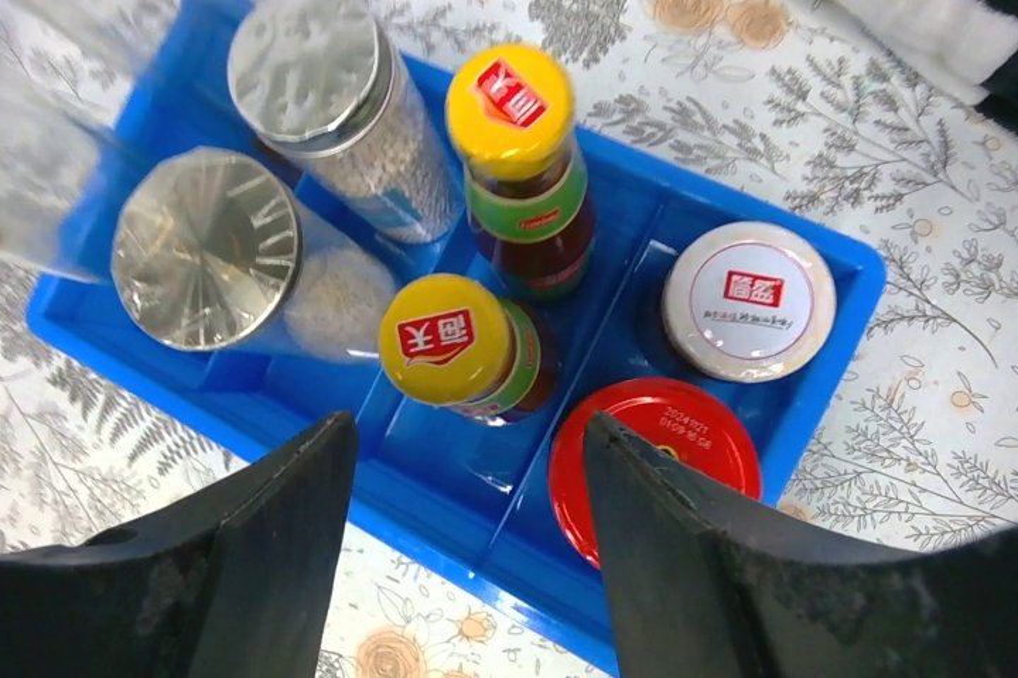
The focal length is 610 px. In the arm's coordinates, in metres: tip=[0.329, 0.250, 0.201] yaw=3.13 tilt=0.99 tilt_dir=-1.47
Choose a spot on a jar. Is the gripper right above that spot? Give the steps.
Jar: at (470, 353)
Spot straight below the gripper: (528, 413)
Gap right in the image ~ -0.001 m
Gap up in the image ~ 0.018 m
Image right, in the arm's axes = (cos(yaw), sin(yaw)) = (cos(3.13), sin(3.13)) = (-1.000, 0.012)
Image up, in the arm's axes = (-sin(yaw), cos(yaw)) = (-0.012, -1.000)
Move = gap right * image right + gap up * image up = -0.001 * (-1.000, 0.012) + 0.018 * (-0.012, -1.000) = (0.001, -0.018) m
Target = tip + move = (0.329, 0.250) + (0.001, -0.018) = (0.330, 0.232) m
Length of the move = sqrt(0.001**2 + (-0.018)**2) = 0.018 m
Lined up (within 0.02 m)? 0.018 < 0.02, so yes
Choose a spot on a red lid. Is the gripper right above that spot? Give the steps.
Red lid: at (665, 408)
Spot straight below the gripper: (528, 413)
Gap right in the image ~ 0.054 m
Gap up in the image ~ 0.003 m
Image right, in the arm's axes = (cos(yaw), sin(yaw)) = (cos(3.13), sin(3.13)) = (-1.000, 0.012)
Image up, in the arm's axes = (-sin(yaw), cos(yaw)) = (-0.012, -1.000)
Move = gap right * image right + gap up * image up = 0.054 * (-1.000, 0.012) + 0.003 * (-0.012, -1.000) = (-0.054, -0.002) m
Target = tip + move = (0.329, 0.250) + (-0.054, -0.002) = (0.275, 0.248) m
Length of the move = sqrt((-0.054)**2 + (-0.002)**2) = 0.054 m
Lined up (within 0.02 m)? 0.054 >= 0.02, so no
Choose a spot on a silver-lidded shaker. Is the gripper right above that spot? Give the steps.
Silver-lidded shaker: at (324, 92)
Spot straight below the gripper: (528, 413)
Gap right in the image ~ -0.055 m
Gap up in the image ~ 0.109 m
Image right, in the arm's axes = (cos(yaw), sin(yaw)) = (cos(3.13), sin(3.13)) = (-1.000, 0.012)
Image up, in the arm's axes = (-sin(yaw), cos(yaw)) = (-0.012, -1.000)
Move = gap right * image right + gap up * image up = -0.055 * (-1.000, 0.012) + 0.109 * (-0.012, -1.000) = (0.054, -0.110) m
Target = tip + move = (0.329, 0.250) + (0.054, -0.110) = (0.383, 0.140) m
Length of the move = sqrt(0.054**2 + (-0.110)**2) = 0.123 m
Lined up (within 0.02 m)? 0.123 >= 0.02, so no
